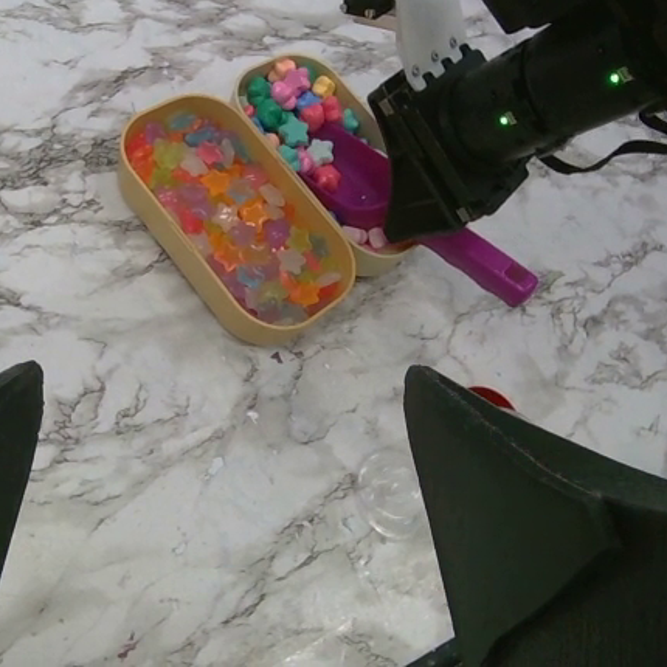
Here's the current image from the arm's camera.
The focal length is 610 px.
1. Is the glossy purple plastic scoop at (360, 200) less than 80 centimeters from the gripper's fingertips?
Yep.
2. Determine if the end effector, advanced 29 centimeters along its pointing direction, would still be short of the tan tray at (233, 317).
Nope.
